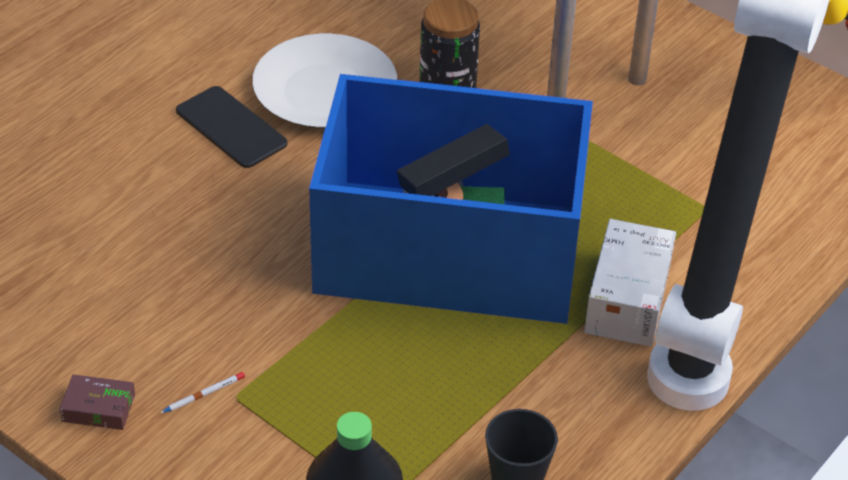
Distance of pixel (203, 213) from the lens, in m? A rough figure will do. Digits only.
2.2
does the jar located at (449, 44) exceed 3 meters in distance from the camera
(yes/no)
no
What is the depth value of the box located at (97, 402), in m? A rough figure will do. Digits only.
1.9
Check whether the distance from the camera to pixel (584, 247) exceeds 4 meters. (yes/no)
no
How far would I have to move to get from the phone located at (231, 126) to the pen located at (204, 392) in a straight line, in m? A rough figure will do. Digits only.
0.4
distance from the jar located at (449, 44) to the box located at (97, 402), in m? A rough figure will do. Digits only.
0.7
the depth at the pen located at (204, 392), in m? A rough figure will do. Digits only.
2.0
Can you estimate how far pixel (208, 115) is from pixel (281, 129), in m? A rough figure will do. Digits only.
0.1
